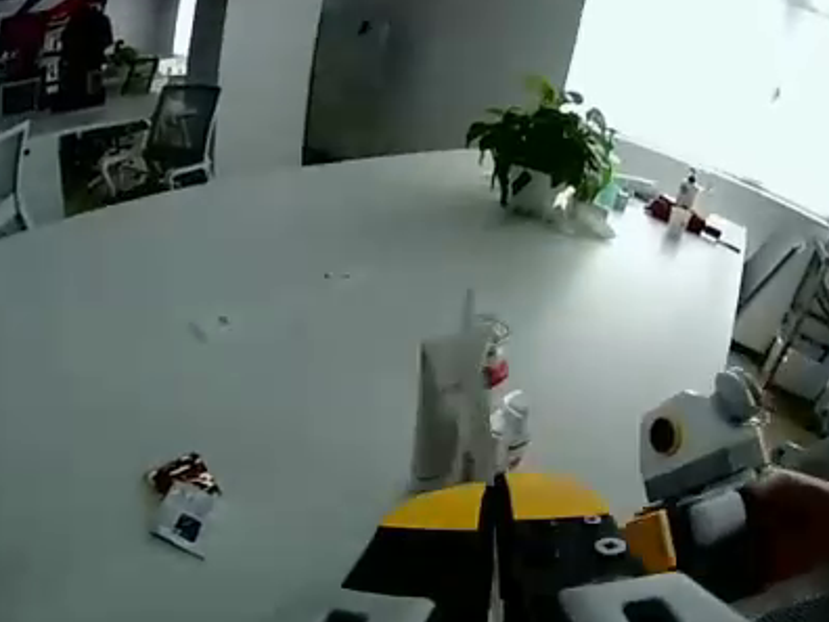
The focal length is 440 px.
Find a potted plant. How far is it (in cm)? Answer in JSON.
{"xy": [547, 147], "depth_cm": 104.9}
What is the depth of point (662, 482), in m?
0.237
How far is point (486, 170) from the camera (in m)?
1.518
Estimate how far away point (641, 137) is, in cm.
236.8
